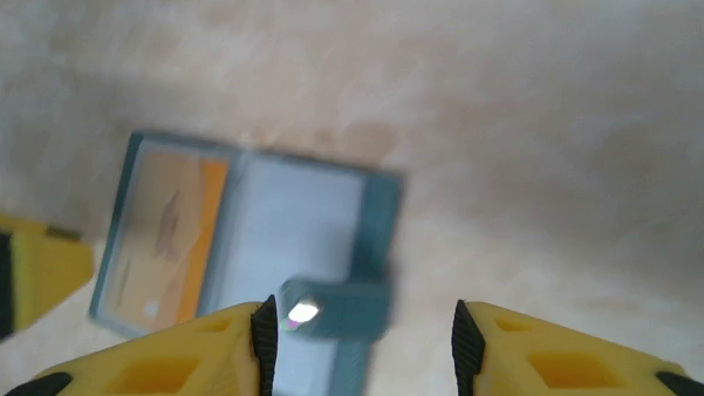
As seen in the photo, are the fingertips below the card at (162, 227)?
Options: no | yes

yes

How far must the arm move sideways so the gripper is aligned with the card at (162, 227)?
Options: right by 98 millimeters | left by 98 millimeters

left by 98 millimeters

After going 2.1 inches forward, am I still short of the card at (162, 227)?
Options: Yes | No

Yes

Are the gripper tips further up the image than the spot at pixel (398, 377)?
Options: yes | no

yes

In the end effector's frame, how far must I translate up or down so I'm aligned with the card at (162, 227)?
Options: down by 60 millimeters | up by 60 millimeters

down by 60 millimeters

